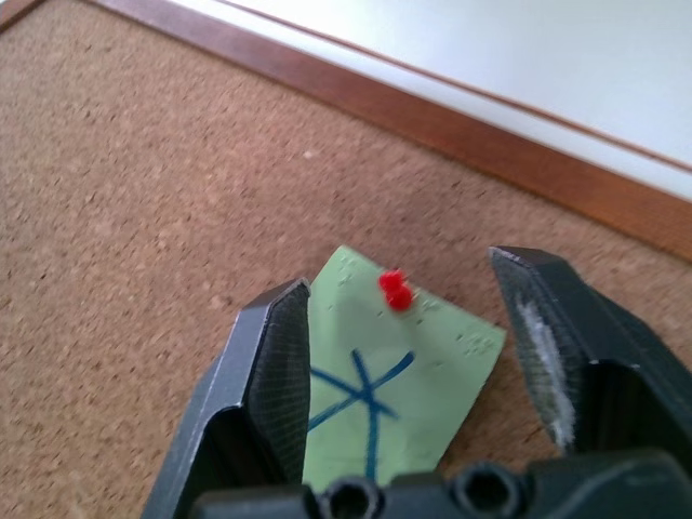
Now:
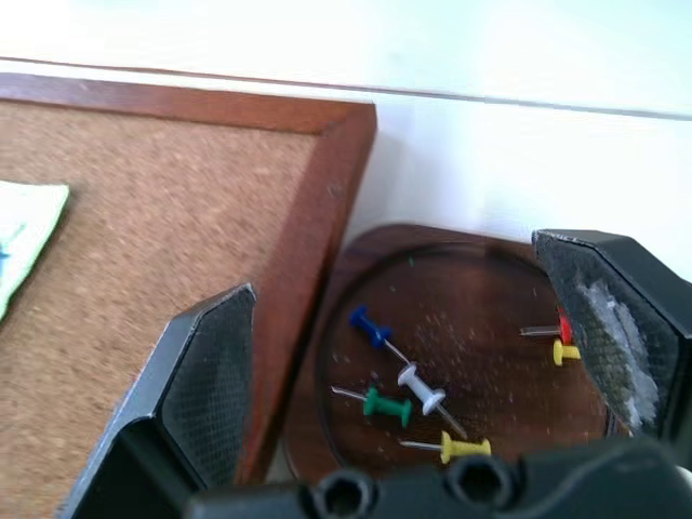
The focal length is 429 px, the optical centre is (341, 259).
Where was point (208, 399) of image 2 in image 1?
on the gripper
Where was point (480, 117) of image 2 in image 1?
out of view
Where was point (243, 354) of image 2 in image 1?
on the gripper
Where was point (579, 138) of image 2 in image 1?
out of view
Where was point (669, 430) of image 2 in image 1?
on the gripper
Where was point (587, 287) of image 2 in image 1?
on the gripper
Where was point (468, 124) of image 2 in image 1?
out of view
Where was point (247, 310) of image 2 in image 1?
on the gripper
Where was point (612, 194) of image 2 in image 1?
out of view
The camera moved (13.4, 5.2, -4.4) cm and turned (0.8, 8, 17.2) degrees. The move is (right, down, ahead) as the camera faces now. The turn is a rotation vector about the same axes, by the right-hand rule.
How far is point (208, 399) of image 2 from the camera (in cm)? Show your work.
Same point in image 1: it moves with the camera, so can't triangulate
Estimated depth ~ 7.3 cm
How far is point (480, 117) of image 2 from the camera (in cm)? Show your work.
Same point in image 1: out of view, so can't triangulate
Estimated depth ~ 19.2 cm
